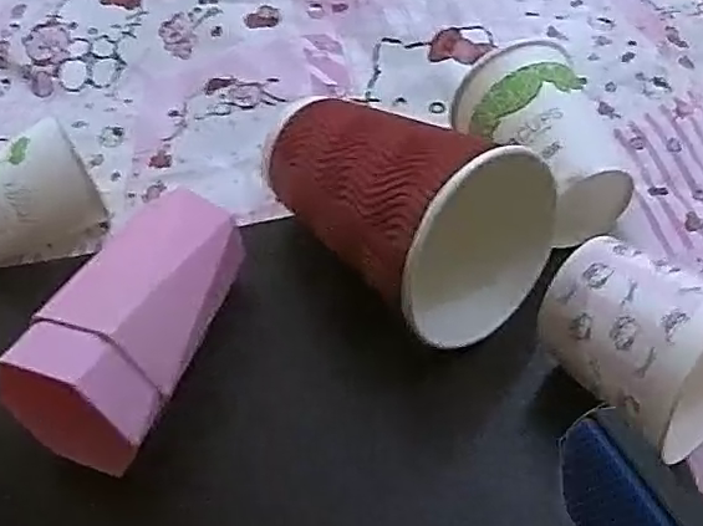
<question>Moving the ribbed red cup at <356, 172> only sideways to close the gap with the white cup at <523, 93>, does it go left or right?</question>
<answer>Right.</answer>
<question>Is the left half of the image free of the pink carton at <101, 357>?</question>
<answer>No.</answer>
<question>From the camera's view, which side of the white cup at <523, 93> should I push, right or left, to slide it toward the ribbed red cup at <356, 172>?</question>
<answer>Right.</answer>
